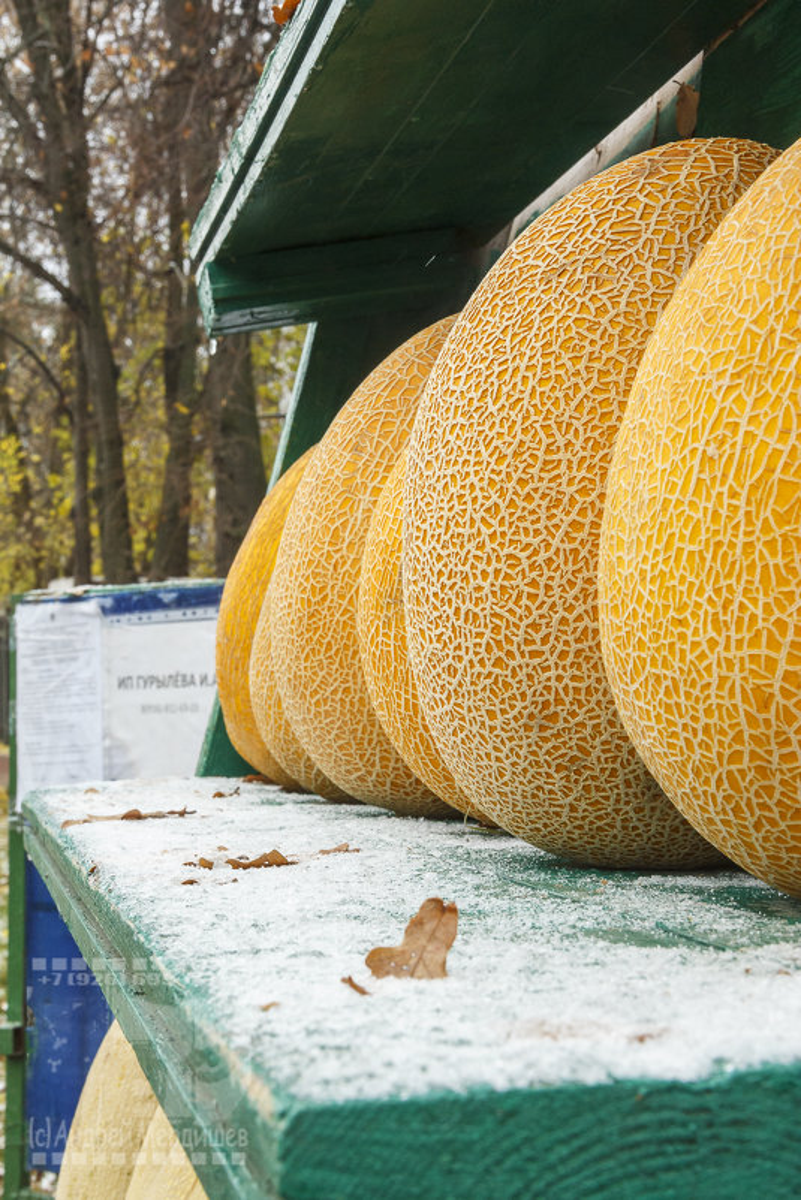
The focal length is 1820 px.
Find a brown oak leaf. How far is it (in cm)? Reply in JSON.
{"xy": [132, 816], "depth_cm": 126.7}
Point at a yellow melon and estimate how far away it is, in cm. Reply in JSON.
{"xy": [548, 504], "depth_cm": 102.5}
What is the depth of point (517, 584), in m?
1.034
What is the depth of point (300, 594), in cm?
131.1
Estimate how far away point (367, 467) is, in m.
1.313
